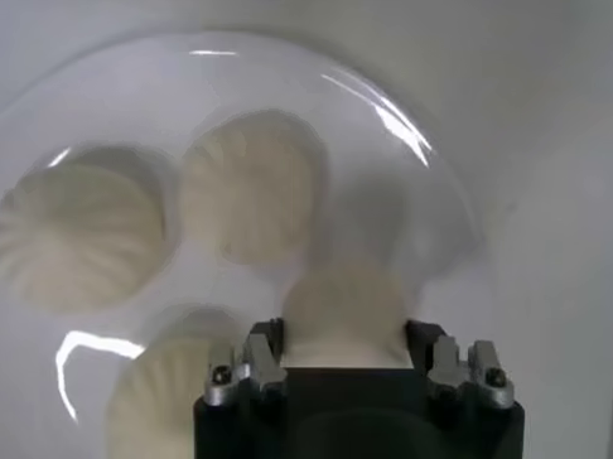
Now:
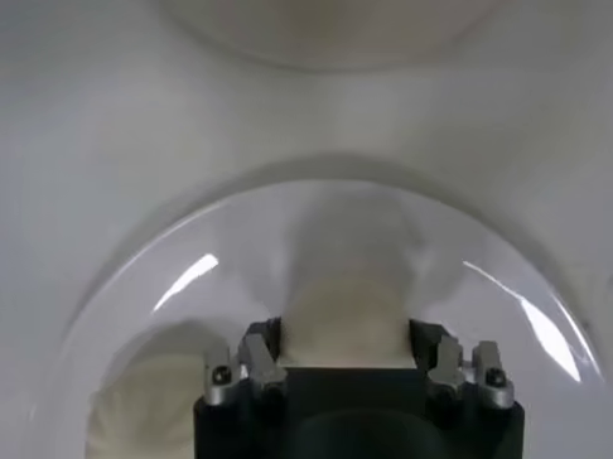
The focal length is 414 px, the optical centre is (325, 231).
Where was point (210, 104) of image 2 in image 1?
out of view
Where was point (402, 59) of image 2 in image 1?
out of view
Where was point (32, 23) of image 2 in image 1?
out of view
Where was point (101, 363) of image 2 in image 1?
[24, 166]
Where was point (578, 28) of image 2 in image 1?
out of view
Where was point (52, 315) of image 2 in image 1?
out of view
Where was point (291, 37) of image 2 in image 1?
out of view
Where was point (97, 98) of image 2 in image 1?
out of view
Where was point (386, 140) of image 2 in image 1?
[349, 33]
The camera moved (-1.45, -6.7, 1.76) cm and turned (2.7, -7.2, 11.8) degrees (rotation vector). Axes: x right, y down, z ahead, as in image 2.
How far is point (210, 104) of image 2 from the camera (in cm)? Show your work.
Same point in image 1: out of view, so can't triangulate
Depth by eye: about 26.4 cm
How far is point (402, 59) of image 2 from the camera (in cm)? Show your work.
Same point in image 1: out of view, so can't triangulate
Depth by eye: about 27.2 cm
